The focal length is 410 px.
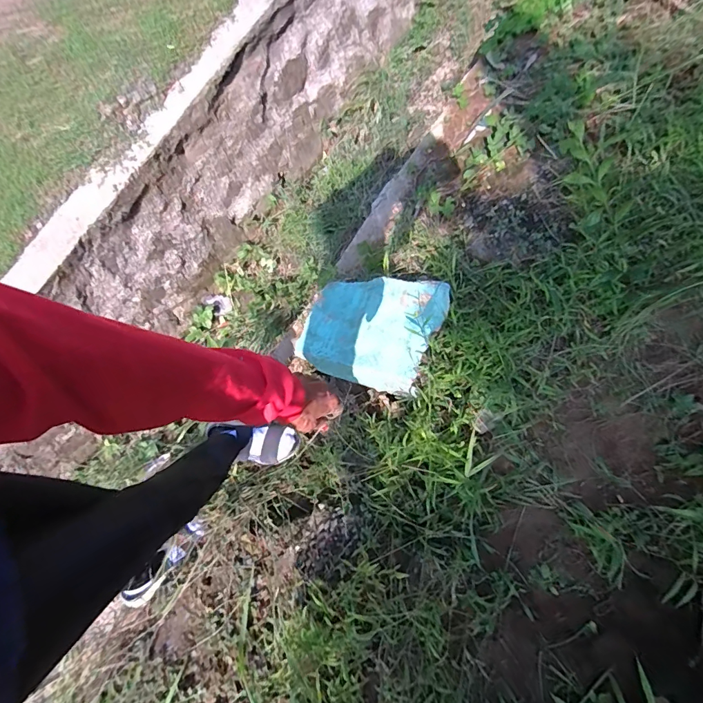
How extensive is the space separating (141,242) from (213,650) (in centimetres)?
162.7

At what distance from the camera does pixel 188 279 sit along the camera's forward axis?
82.73 inches

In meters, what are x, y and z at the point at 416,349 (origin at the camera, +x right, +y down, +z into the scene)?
(0.128, -0.003, 0.804)

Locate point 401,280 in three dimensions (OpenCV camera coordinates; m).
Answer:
(0.110, -0.157, 0.901)

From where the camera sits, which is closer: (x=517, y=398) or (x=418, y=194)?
(x=517, y=398)

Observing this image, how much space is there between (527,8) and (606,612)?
1.52m

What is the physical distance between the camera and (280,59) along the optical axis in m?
1.95

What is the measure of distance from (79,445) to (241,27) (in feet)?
6.61

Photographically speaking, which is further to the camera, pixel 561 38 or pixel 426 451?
pixel 561 38

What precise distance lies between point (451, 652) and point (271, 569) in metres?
0.36

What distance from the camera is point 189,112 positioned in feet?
5.40

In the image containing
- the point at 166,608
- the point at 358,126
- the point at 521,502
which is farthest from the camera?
the point at 358,126

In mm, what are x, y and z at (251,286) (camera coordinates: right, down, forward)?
(-544, -352, 2231)

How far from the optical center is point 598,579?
1.977ft

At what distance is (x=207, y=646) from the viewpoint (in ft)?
2.47

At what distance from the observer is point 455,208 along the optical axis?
97.5cm

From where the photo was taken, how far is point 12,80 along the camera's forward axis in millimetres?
1725

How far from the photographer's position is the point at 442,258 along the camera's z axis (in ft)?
3.15

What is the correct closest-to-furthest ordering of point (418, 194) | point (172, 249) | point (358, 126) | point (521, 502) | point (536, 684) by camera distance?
point (536, 684) → point (521, 502) → point (418, 194) → point (172, 249) → point (358, 126)

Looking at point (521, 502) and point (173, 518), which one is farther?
point (521, 502)

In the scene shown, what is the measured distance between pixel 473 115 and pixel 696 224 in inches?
28.39

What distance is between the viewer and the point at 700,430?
0.61m

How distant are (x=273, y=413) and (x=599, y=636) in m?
0.56
